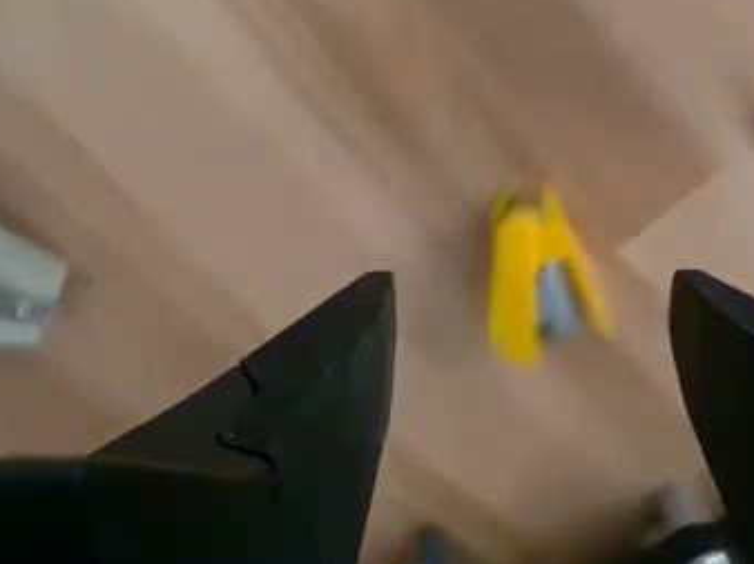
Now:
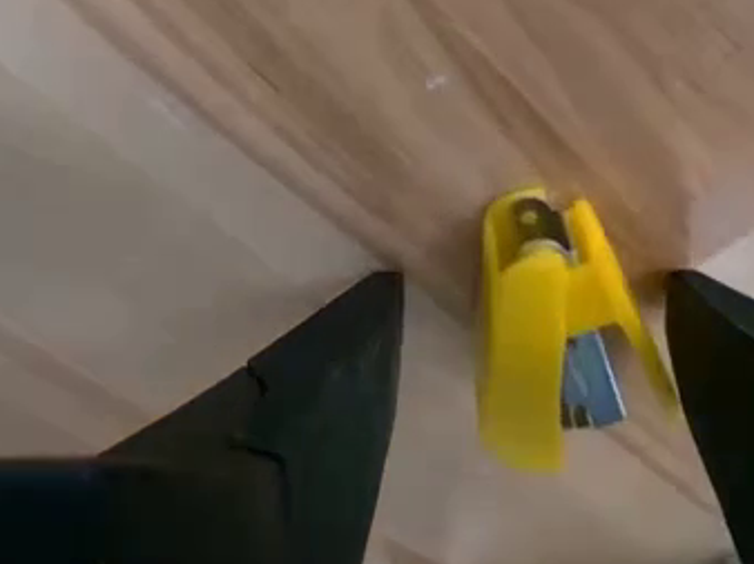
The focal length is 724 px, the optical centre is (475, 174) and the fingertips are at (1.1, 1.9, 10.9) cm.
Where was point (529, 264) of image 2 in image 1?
[519, 224]
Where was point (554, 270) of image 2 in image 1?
[530, 224]
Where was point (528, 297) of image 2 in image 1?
[514, 244]
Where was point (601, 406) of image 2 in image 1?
[561, 320]
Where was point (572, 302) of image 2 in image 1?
[541, 247]
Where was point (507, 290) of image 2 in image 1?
[501, 238]
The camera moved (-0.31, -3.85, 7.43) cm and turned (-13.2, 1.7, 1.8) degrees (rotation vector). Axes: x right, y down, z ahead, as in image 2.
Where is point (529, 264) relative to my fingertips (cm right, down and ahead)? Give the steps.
Match in image 1: (519, 224)
Lens distortion: small
Without the rotation = (519, 224) rotated by (13.2, -1.7, -1.8) degrees = (497, 55)
Shift in y = 55 - 264 = -209 px
Pixels from centre = 55 - 174 = -119 px
Depth = (focal length * move down - pixels from centre * move ahead) / shift = (724 * (-3.85) - (-119) * 7.43) / (-209) = (-2787.4 - (-884.17)) / (-209) = -1903.23 / (-209) = 9.1 cm
Right of the camera = (x - centre x) * depth / focal length = (529 - 475) * 9.1 / 724 = 0.7 cm
Down from the camera = (y - centre y) * depth / focal length = (264 - 174) * 9.1 / 724 = 1.1 cm
Offset = (right, down, depth) - fingertips = (0.7, 1.1, 9.1) - (1.1, 1.9, 10.9) = (-0.4, -0.8, -1.8) cm
Between the fingers? maybe
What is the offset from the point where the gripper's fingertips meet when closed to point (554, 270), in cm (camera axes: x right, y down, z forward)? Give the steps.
Match in image 1: (530, 224)
Lens distortion: small
Without the rotation = (530, 224) rotated by (13.2, -1.7, -1.8) degrees = (508, 55)
Shift in y = 55 - 270 = -215 px
Pixels from centre = 55 - 174 = -119 px
Depth = (focal length * move down - pixels from centre * move ahead) / shift = (724 * (-3.85) - (-119) * 7.43) / (-215) = (-2787.4 - (-884.17)) / (-215) = -1903.23 / (-215) = 8.9 cm
Right of the camera = (x - centre x) * depth / focal length = (554 - 475) * 8.9 / 724 = 1.0 cm
Down from the camera = (y - centre y) * depth / focal length = (270 - 174) * 8.9 / 724 = 1.2 cm
Offset = (right, down, depth) - fingertips = (1.0, 1.2, 8.9) - (1.1, 1.9, 10.9) = (-0.1, -0.7, -2.0) cm
Between the fingers? maybe
